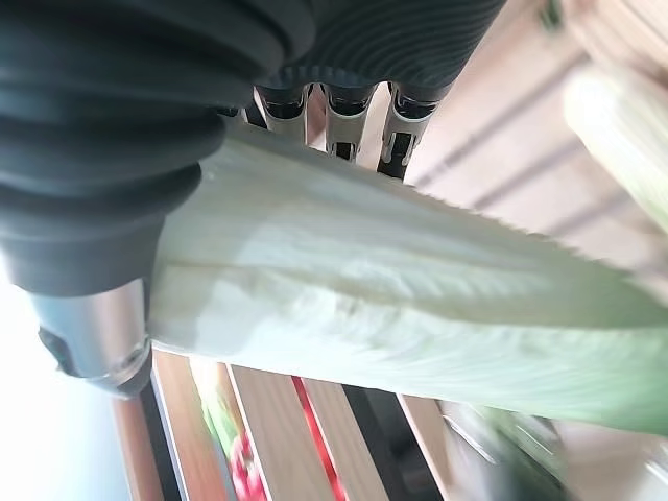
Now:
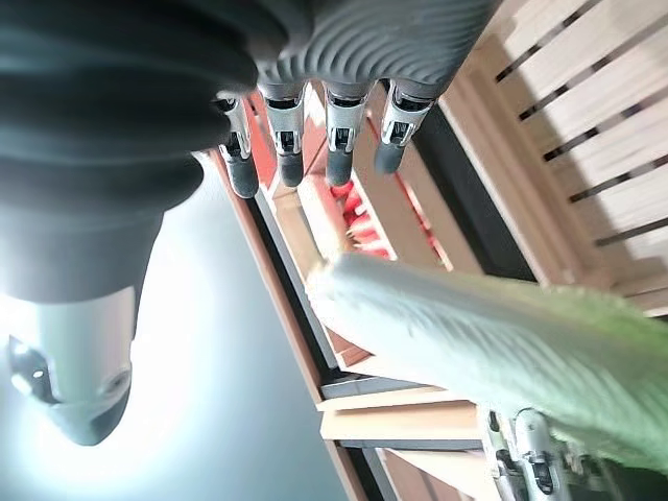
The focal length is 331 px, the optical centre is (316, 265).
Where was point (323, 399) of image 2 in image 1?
out of view
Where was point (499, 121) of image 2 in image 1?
hidden
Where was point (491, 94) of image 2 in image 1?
hidden
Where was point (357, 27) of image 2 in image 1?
moved
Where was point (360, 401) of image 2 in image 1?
out of view
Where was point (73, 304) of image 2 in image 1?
on the gripper
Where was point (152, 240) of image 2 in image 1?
on the gripper
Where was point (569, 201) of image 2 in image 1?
hidden
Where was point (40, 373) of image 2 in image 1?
on the gripper
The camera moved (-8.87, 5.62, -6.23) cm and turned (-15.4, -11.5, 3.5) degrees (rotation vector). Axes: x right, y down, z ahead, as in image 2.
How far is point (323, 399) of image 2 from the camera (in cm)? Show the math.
Match in image 1: out of view, so can't triangulate
Depth by eye ≈ 80.2 cm
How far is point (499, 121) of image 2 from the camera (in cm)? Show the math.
Match in image 1: hidden, so can't triangulate
Depth by eye ≈ 54.9 cm
